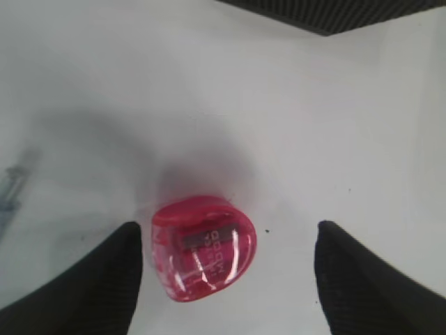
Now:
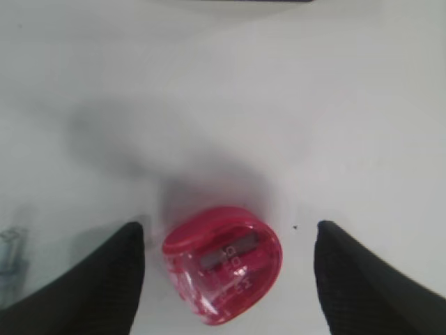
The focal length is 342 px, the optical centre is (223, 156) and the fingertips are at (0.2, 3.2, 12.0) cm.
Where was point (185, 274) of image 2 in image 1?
[167, 248]
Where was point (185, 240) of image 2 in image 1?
[173, 217]
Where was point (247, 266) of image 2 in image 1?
[223, 252]
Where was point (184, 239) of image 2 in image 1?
[171, 216]
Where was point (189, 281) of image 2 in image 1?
[169, 255]
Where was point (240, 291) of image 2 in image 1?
[213, 274]
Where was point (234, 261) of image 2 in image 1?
[215, 245]
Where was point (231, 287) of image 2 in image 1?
[207, 269]
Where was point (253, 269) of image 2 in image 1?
[228, 256]
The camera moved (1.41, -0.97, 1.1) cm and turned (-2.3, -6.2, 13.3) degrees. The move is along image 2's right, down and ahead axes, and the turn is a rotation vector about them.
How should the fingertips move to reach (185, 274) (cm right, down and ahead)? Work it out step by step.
In image 1: (167, 248)
Lens distortion: small
Without the rotation = (167, 248) rotated by (2.3, 6.2, -13.3) degrees = (225, 239)
Parallax in x = 225 - 185 = 40 px
Pixels from centre = 225 - 223 = 2 px
Depth = (focal length · move right - pixels from centre · move ahead) / parallax = (342 · 1.41 - 2 · 1.1) / 40 = (482.22 - 2.2) / 40 = 480.02 / 40 = 12.0 cm
Right of the camera = (x - centre x) · depth / focal length = (185 - 223) · 12.0 / 342 = -1.3 cm
Down from the camera = (y - centre y) · depth / focal length = (274 - 156) · 12.0 / 342 = 4.1 cm
Offset = (right, down, depth) - fingertips = (-1.3, 4.1, 12.0) - (0.2, 3.2, 12.0) = (-1.5, 0.9, 0.0) cm
Is that point where the fingertips would close? yes
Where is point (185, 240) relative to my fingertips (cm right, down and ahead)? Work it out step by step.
In image 1: (173, 217)
Lens distortion: small
Without the rotation = (173, 217) rotated by (2.3, 6.2, -13.3) degrees = (224, 208)
Parallax in x = 224 - 185 = 39 px
Pixels from centre = 224 - 223 = 1 px
Depth = (focal length · move right - pixels from centre · move ahead) / parallax = (342 · 1.41 - 1 · 1.1) / 39 = (482.22 - 1.1) / 39 = 481.12 / 39 = 12.3 cm
Right of the camera = (x - centre x) · depth / focal length = (185 - 223) · 12.3 / 342 = -1.4 cm
Down from the camera = (y - centre y) · depth / focal length = (240 - 156) · 12.3 / 342 = 3.0 cm
Offset = (right, down, depth) - fingertips = (-1.4, 3.0, 12.3) - (0.2, 3.2, 12.0) = (-1.6, -0.2, 0.3) cm
Is that point where the fingertips would close? yes
